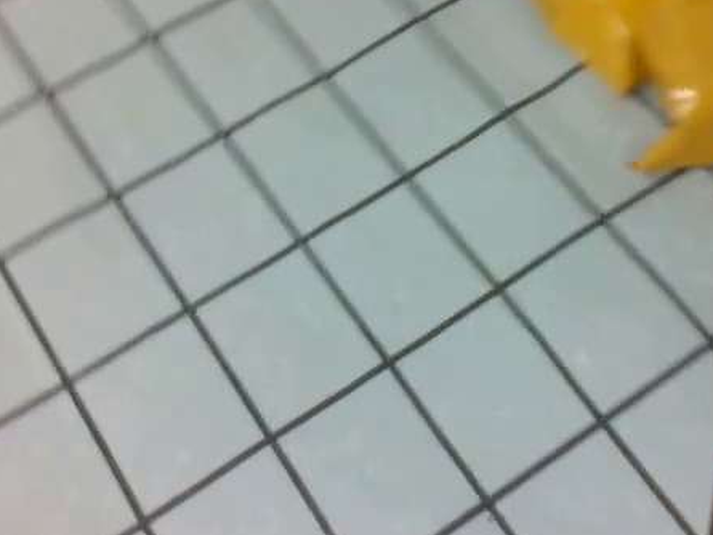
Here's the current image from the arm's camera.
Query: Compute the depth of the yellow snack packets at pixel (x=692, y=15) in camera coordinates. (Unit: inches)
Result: 11.0 in.
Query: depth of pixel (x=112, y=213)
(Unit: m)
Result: 0.312 m.
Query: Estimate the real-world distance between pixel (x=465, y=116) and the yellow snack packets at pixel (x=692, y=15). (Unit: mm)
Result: 76 mm.
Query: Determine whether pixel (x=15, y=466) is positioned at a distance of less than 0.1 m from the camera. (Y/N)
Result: N.
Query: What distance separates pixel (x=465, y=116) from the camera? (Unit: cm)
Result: 31.8 cm.
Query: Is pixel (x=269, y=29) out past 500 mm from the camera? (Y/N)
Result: N.
